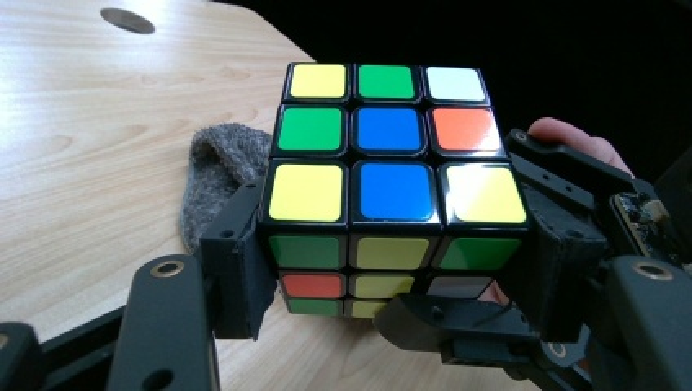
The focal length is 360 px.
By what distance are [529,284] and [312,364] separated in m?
0.150

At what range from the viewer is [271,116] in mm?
365

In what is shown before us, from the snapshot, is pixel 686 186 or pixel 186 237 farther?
pixel 186 237

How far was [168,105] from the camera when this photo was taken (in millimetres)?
297

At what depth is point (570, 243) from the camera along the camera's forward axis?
68 mm

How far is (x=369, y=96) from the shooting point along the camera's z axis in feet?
0.319

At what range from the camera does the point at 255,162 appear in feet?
0.745

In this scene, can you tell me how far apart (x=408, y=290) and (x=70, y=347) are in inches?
2.96

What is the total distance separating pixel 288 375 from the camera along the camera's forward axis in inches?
7.27

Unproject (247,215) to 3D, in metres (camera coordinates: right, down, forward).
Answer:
(-0.023, 0.005, 0.082)

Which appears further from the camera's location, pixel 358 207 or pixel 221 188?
pixel 221 188

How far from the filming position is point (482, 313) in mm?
112

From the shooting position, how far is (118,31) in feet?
1.122

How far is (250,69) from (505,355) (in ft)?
1.330

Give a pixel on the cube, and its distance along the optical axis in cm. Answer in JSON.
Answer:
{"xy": [390, 129], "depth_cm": 9.1}

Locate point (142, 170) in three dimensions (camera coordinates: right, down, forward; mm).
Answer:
(-135, -17, 235)

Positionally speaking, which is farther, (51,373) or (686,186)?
(686,186)

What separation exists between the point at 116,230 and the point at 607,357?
0.720ft
